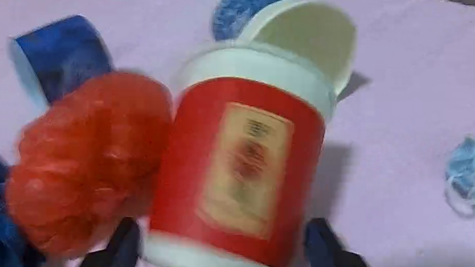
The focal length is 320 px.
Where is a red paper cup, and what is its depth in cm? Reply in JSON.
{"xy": [239, 161], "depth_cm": 9.9}
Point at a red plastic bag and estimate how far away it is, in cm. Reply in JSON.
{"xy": [91, 155], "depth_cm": 12.4}
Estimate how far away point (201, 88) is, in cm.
11.1
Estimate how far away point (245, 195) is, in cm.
9.7
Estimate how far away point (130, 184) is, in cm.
13.7
